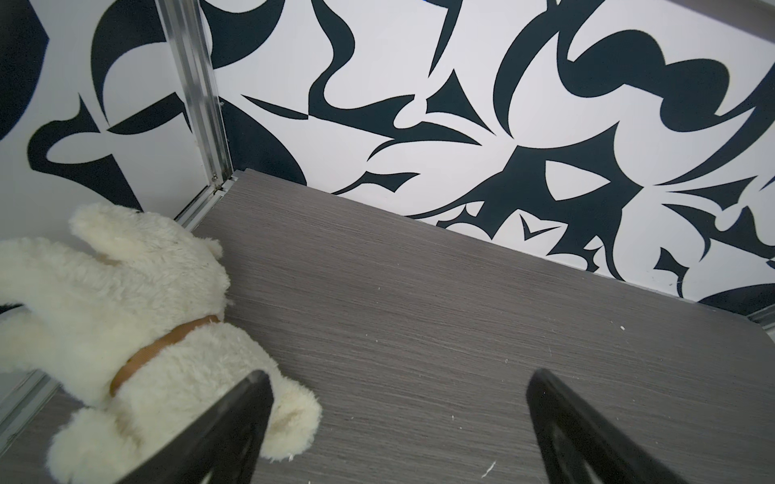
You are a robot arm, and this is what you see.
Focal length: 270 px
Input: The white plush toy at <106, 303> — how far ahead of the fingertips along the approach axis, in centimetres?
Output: about 9.7 centimetres
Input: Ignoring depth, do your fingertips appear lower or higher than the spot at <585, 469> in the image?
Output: higher
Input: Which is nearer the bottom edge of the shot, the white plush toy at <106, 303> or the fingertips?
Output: the fingertips
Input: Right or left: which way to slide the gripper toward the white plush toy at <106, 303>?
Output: left
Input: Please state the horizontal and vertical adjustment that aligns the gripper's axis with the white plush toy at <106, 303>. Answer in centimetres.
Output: 21.5 centimetres to the left and 4.7 centimetres down
